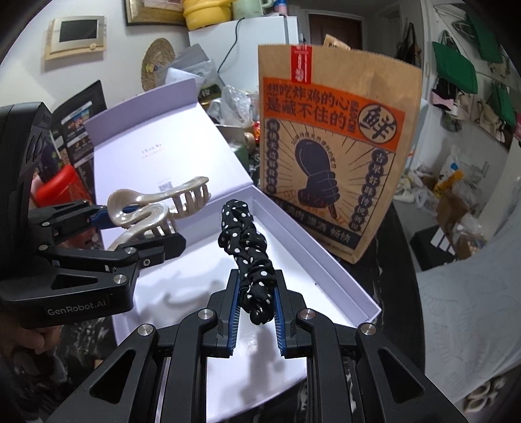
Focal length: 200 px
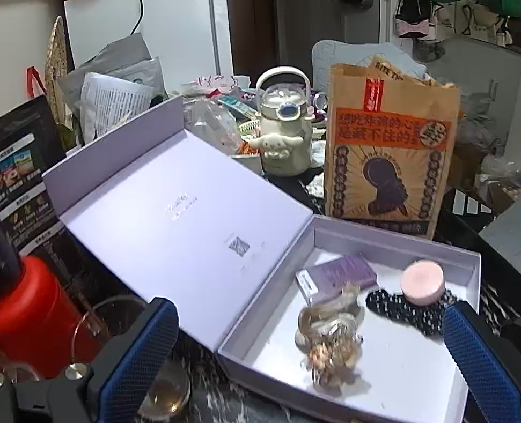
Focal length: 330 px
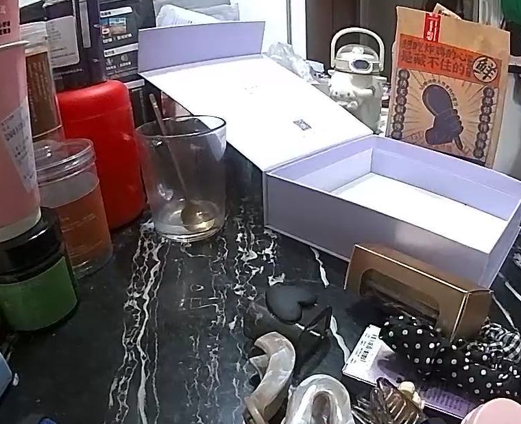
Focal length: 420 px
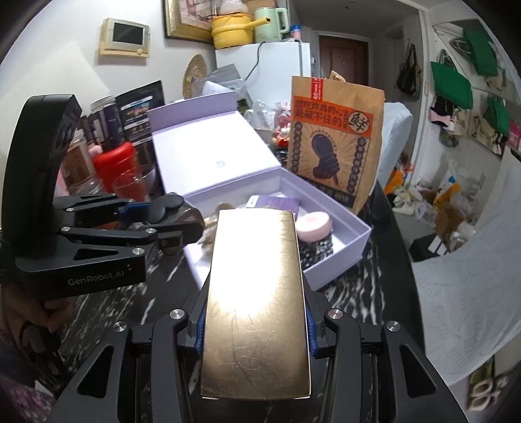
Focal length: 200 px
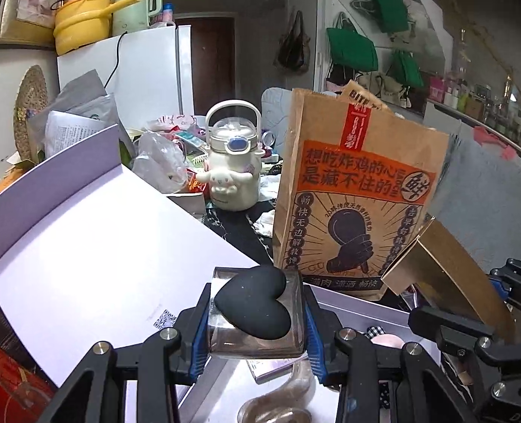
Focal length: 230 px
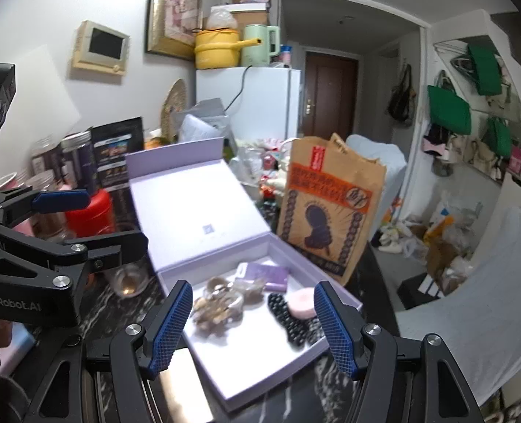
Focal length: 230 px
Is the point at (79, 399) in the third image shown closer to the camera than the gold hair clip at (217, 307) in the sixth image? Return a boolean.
true

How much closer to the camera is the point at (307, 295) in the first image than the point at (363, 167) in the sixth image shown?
7.3 cm

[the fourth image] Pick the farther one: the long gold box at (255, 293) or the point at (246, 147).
the point at (246, 147)

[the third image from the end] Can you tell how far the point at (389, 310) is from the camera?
19.1 cm

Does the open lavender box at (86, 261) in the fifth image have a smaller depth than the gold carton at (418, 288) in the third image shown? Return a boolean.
true

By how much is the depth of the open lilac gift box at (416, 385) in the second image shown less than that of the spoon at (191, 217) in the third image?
11.6 cm

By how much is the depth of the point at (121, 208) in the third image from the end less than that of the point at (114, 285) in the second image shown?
23.0 cm

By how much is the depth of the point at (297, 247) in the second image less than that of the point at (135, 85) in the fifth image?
22.7 cm

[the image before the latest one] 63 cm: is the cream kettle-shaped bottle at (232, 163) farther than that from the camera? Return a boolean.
false

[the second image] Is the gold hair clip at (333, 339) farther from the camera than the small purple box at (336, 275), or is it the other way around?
the small purple box

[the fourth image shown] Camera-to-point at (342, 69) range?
247.2 cm

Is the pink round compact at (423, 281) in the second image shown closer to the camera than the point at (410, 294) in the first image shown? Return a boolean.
false

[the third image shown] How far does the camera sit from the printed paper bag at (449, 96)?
46.4 cm

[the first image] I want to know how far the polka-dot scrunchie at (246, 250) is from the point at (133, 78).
77.8 cm

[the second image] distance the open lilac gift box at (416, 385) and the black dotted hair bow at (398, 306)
8.7 cm

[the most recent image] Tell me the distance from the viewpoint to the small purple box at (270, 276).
36.0 cm

